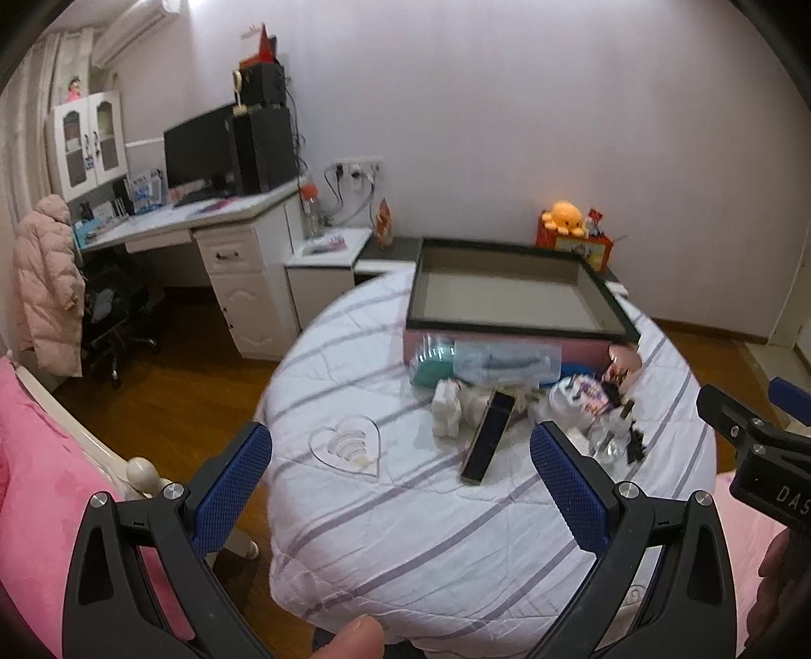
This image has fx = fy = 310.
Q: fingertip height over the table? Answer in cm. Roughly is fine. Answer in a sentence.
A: I'd estimate 13 cm.
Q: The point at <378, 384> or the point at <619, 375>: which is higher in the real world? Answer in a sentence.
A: The point at <619, 375> is higher.
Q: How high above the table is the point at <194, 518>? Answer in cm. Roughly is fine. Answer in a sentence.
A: It's 17 cm up.
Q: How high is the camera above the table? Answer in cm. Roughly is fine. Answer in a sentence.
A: It's 24 cm up.
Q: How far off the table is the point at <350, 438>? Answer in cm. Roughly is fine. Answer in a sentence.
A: Its height is 0 cm.
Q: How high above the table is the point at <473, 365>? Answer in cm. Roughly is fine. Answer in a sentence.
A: Its height is 5 cm.
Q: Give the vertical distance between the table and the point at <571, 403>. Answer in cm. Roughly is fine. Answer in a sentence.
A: Its height is 4 cm.
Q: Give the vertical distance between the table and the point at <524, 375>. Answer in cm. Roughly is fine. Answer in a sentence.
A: It's 5 cm up.
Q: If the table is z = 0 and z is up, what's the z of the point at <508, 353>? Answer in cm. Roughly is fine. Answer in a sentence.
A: It's 6 cm up.
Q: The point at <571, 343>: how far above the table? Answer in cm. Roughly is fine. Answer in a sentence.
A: It's 4 cm up.
